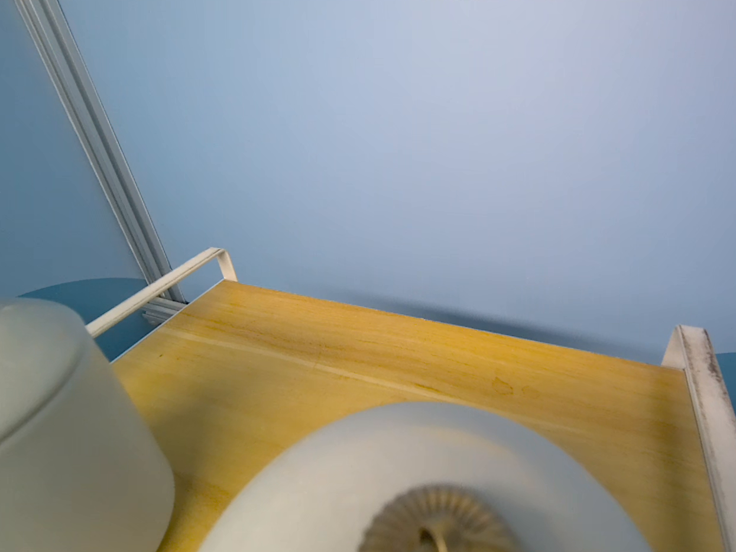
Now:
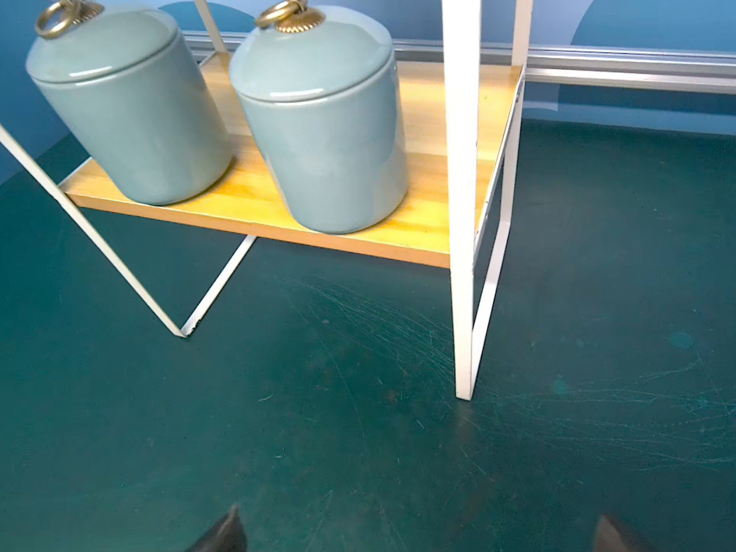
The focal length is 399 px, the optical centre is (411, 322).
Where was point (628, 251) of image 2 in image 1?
out of view
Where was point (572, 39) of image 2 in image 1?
hidden
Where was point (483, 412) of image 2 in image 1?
out of view
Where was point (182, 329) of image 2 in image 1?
out of view
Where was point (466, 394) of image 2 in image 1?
out of view
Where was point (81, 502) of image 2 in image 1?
out of view
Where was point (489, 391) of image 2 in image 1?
out of view
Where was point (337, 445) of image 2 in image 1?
out of view
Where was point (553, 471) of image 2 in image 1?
out of view
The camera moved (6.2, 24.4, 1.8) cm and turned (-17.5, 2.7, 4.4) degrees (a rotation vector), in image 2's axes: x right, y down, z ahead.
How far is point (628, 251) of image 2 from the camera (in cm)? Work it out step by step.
Same point in image 1: out of view, so can't triangulate
Depth ≈ 41.7 cm
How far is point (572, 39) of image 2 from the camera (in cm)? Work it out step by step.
Same point in image 1: hidden, so can't triangulate
Depth ≈ 49.2 cm
